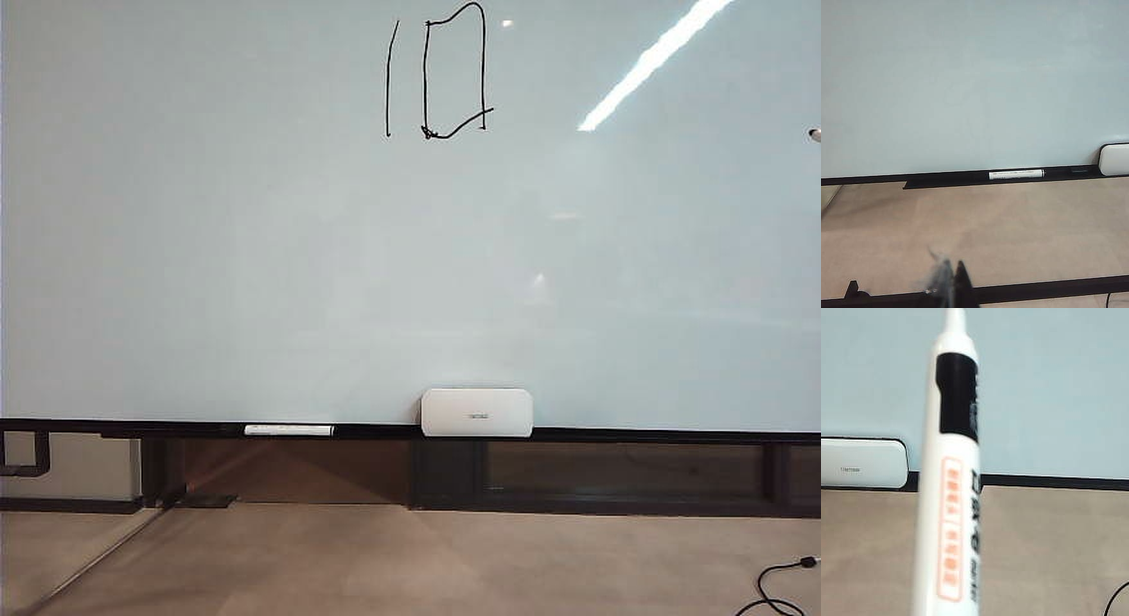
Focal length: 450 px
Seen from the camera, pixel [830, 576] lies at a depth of 1420 mm.
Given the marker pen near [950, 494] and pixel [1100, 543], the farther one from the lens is pixel [1100, 543].
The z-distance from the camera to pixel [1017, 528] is 1587 mm.
